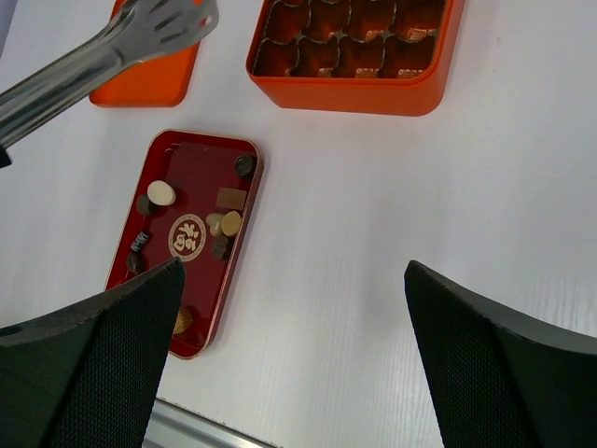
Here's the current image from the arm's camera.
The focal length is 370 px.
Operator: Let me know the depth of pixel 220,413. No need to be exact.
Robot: ~36 centimetres.
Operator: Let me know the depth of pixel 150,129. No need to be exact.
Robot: ~48 centimetres.
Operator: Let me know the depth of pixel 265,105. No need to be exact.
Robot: ~41 centimetres.
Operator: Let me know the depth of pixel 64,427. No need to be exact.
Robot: ~8 centimetres.
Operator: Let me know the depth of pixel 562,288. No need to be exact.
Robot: ~27 centimetres.
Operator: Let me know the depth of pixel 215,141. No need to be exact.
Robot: ~42 centimetres.
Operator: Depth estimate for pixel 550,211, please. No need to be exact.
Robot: ~28 centimetres.
